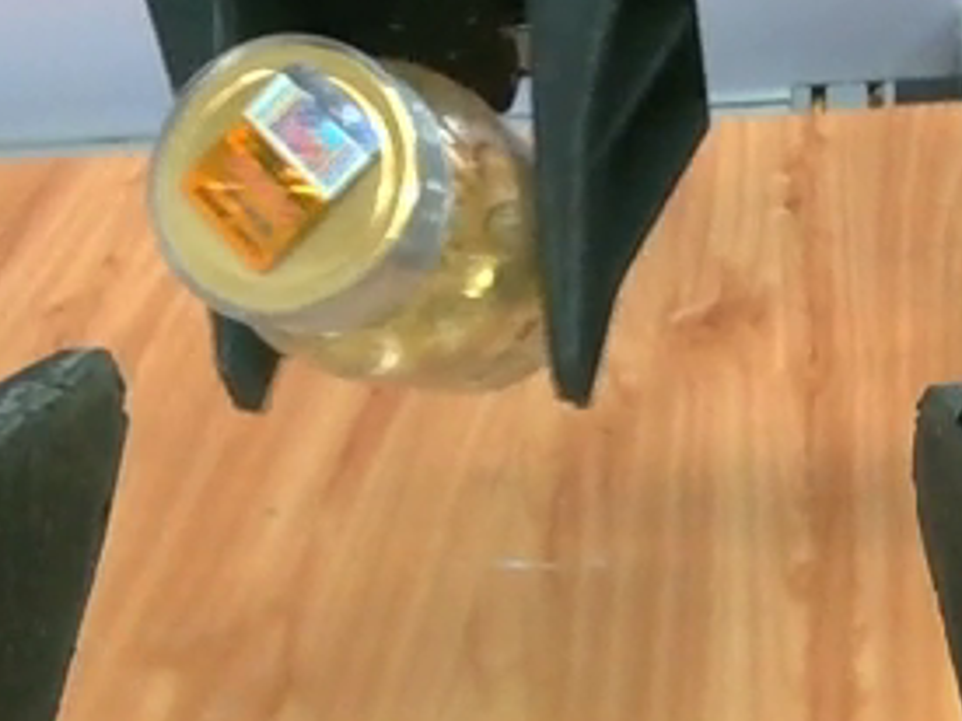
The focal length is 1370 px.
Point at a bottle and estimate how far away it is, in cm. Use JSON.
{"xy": [344, 197], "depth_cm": 18.0}
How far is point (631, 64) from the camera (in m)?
0.235
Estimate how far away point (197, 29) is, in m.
0.233
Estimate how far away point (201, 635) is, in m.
0.492
